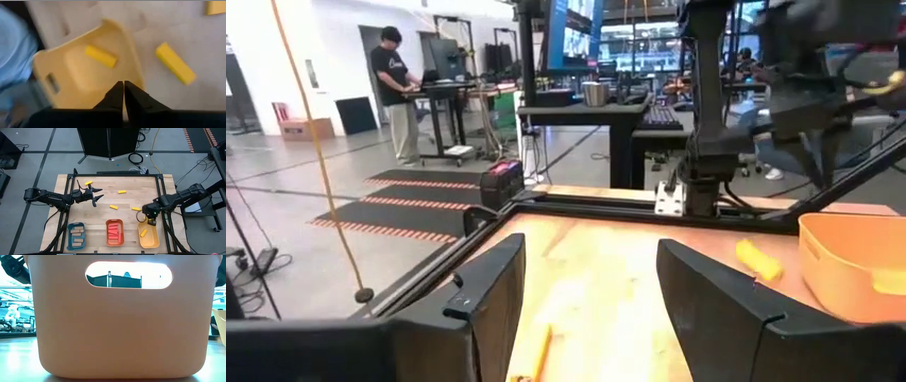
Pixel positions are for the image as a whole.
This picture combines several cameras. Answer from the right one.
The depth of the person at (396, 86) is 12.5 feet.
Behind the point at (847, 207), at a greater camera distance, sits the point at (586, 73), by 2.8 feet.
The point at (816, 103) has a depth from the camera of 1.1 feet.
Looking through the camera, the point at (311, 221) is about 9.2 feet away.
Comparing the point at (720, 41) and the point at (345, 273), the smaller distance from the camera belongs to the point at (720, 41).
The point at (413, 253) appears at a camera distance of 7.3 feet.
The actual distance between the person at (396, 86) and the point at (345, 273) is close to 8.2 feet.
